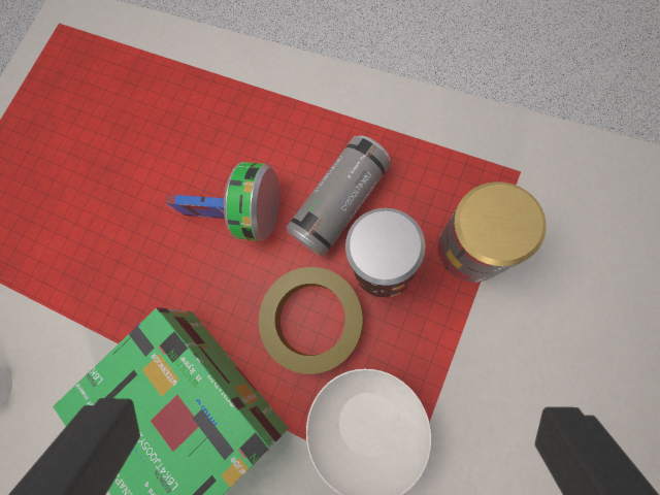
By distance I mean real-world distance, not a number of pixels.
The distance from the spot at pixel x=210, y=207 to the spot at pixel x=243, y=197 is 0.066 m.
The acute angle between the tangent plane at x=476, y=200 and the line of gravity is 90°.
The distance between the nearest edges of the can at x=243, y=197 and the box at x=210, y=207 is 0.004 m.
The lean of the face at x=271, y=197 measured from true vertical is 0°.
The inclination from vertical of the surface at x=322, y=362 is 90°.
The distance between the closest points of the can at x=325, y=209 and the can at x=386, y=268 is 0.025 m.
